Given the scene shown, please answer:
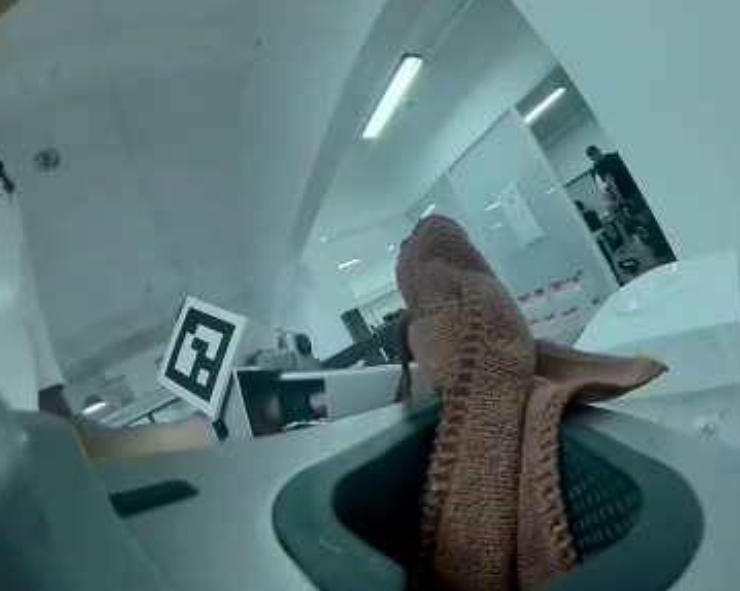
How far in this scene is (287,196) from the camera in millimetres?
2605

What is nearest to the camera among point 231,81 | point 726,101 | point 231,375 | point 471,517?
point 471,517

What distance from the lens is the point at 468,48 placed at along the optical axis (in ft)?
8.475

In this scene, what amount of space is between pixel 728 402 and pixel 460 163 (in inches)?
144.99

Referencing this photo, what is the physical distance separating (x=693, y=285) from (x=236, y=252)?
4782 mm

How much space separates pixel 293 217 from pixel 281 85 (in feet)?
3.466

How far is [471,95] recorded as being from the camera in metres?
2.838

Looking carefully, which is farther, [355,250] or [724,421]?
[355,250]

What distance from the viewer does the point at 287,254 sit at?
3571 mm

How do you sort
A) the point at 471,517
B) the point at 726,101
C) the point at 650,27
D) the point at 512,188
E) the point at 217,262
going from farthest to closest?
the point at 217,262 → the point at 512,188 → the point at 650,27 → the point at 726,101 → the point at 471,517

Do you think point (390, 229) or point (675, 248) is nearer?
point (675, 248)

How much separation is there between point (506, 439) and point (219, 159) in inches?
152.34

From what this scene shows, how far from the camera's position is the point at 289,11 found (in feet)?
5.307

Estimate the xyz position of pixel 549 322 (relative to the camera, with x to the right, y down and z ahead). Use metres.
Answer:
(1.891, 0.347, 2.992)

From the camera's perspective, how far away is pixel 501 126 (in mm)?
2711

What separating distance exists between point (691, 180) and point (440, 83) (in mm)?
3473

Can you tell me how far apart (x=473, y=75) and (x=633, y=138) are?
300.1 cm

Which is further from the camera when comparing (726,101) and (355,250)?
(355,250)

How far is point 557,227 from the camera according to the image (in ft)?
8.690

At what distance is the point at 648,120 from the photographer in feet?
1.421

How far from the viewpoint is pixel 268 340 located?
0.858ft

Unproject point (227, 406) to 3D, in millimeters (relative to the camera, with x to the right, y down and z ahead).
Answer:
(-97, 74, 217)

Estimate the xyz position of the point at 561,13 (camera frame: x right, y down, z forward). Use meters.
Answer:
(0.420, -0.720, 0.484)
